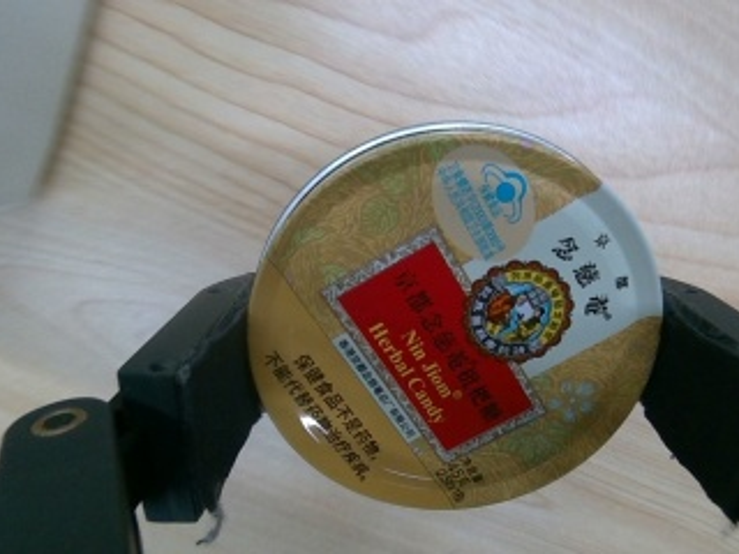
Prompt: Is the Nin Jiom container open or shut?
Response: It is shut, with its lid on.

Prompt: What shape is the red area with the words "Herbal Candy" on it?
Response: Rectangular

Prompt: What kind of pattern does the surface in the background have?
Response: Light wood grain

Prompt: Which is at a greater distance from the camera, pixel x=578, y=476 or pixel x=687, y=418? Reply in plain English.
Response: Between pixel x=578, y=476 and pixel x=687, y=418, the greater distance from the camera belongs to pixel x=578, y=476.

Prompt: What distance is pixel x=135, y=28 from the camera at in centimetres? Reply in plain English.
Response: In this image, the depth of pixel x=135, y=28 is roughly 14.5 centimetres.

